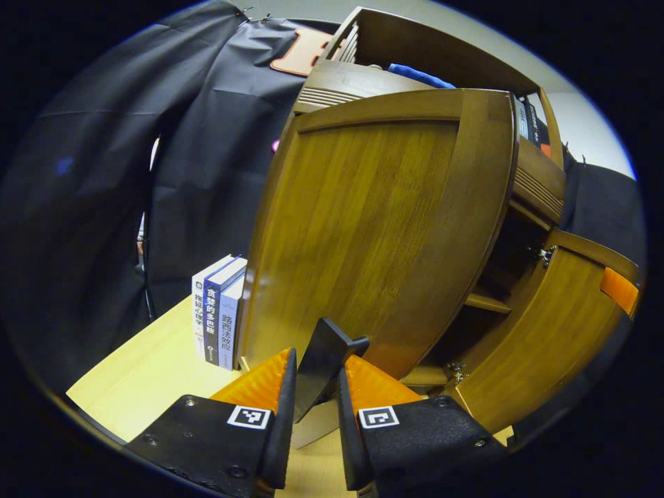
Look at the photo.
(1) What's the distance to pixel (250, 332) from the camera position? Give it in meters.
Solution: ~0.336 m
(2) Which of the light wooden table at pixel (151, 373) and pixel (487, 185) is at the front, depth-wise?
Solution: Pixel (487, 185)
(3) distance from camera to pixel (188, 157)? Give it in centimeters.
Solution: ~47.0 cm
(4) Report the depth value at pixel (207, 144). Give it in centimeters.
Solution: ~48.8 cm
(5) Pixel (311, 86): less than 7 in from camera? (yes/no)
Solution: No
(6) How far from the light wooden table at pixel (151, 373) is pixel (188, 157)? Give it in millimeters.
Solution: ~629 mm
